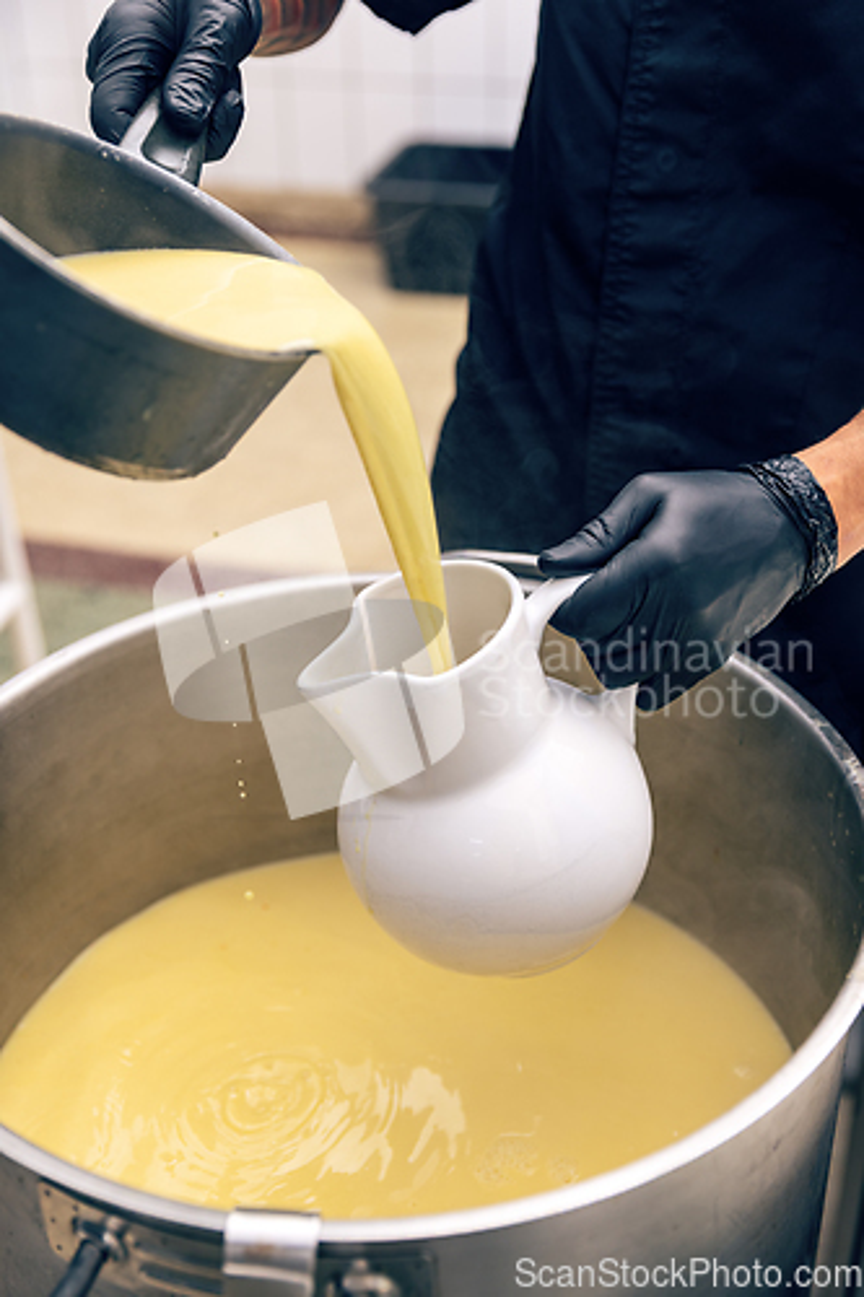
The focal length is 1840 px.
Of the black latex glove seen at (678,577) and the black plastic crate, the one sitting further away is the black plastic crate.
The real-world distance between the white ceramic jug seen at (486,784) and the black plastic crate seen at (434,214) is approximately 92 inches.
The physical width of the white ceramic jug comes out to 8 inches.
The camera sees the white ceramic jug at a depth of 34 inches.
